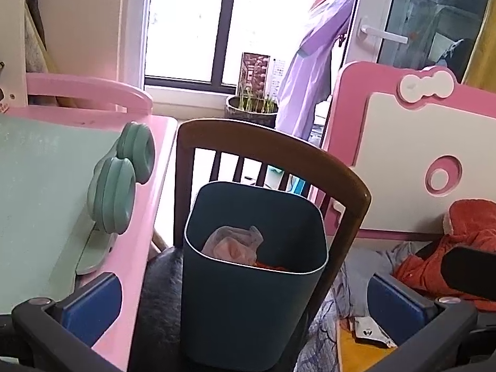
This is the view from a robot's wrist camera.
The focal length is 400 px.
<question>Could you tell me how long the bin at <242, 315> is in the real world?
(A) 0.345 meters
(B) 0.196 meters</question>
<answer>(A)</answer>
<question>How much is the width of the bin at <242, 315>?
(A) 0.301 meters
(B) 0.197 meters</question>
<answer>(B)</answer>
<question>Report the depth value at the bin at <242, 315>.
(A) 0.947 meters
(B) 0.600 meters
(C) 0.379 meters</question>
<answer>(B)</answer>
